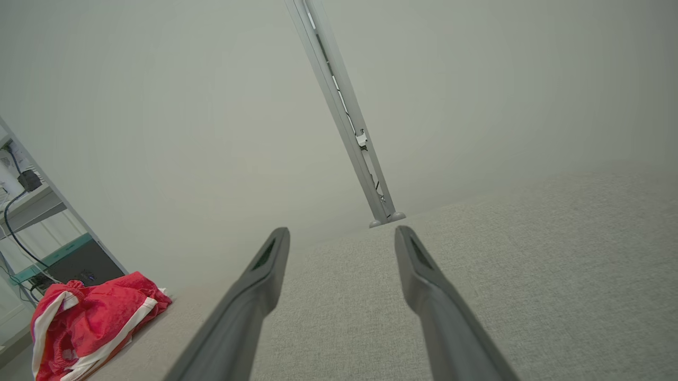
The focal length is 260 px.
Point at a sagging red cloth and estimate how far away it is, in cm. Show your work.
Pixel: (88, 319)
Edges: (55, 284), (115, 354)
Size in pixels = sqrt((115 - 55)^2 + (354 - 284)^2) = 92 px
Physical size: about 15.9 cm
Distance from the camera = focal length * physical size / size in pixels = 260 * 15.9 / 92 = 44.9 cm
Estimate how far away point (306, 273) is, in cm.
41.7
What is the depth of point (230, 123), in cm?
71.4
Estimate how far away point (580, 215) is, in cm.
30.3
